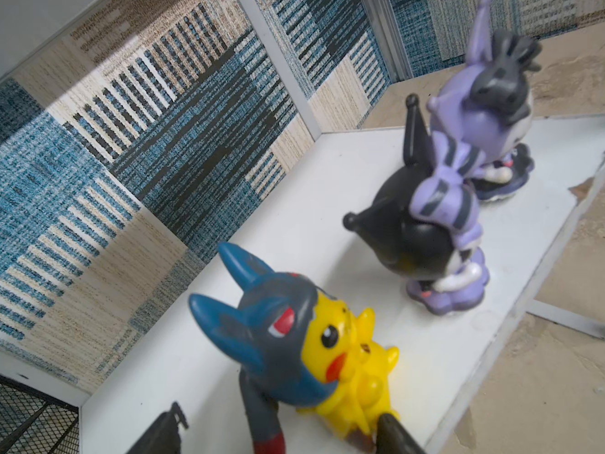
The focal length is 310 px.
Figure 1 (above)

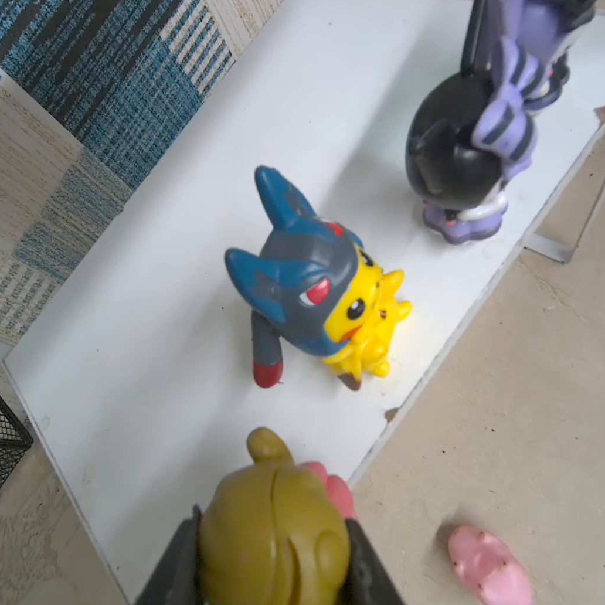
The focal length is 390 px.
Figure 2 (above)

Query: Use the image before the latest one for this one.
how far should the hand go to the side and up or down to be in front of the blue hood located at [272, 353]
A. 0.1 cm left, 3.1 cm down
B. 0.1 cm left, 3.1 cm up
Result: B.
